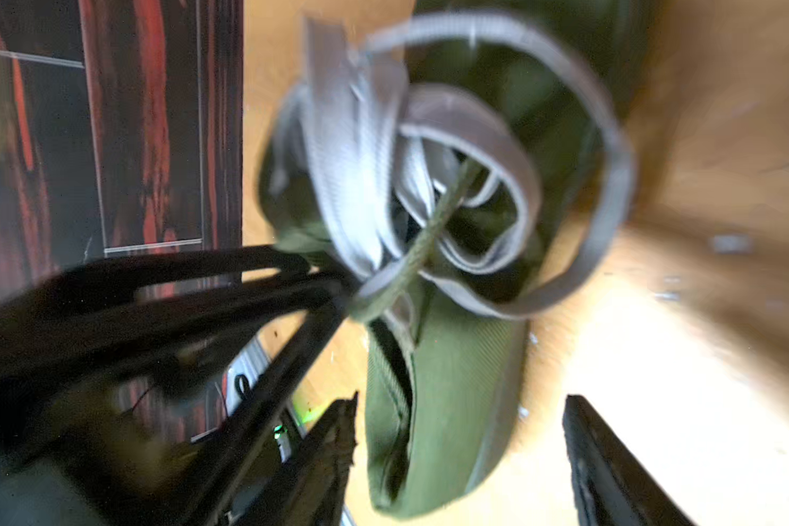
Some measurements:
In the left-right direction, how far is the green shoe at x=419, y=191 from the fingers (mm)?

Left: 8 millimetres

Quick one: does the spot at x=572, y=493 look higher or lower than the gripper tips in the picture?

Lower

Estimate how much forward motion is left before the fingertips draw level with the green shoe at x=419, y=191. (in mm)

Approx. 28 millimetres

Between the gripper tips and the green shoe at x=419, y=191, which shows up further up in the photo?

The green shoe at x=419, y=191

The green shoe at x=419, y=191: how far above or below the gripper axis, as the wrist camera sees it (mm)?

Up: 49 millimetres

